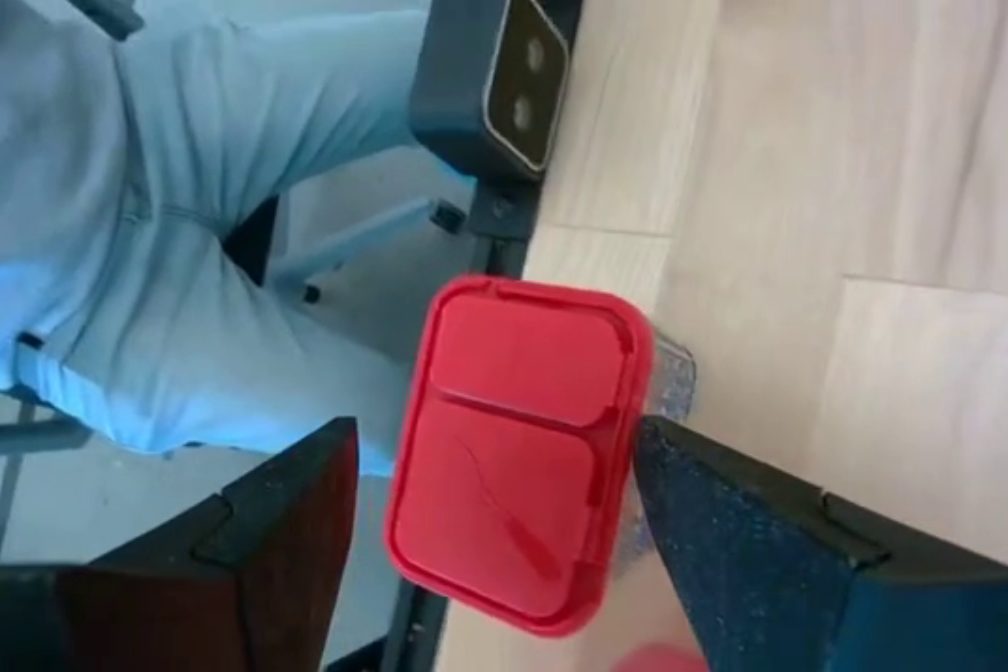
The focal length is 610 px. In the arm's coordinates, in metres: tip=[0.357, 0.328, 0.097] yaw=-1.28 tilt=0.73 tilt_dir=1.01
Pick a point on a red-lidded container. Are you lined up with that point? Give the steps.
Red-lidded container: at (519, 447)
Going straight down, the gripper lands at: (511, 439)
Gap right in the image ≈ 0.002 m
Gap up in the image ≈ -0.001 m
Image right, in the arm's axes = (cos(yaw), sin(yaw)) = (cos(-1.28), sin(-1.28)) = (0.287, -0.958)
Image up, in the arm's axes = (-sin(yaw), cos(yaw)) = (0.958, 0.287)
Move = gap right × image right + gap up × image up = 0.002 × (0.287, -0.958) + (-0.001) × (0.958, 0.287) = (0.000, -0.002) m
Target = tip + move = (0.357, 0.328) + (0.000, -0.002) = (0.357, 0.326) m
Length of the move = √(0.000² + (-0.002)²) = 0.002 m
Lined up (within 0.02 m)? 0.002 < 0.02, so yes
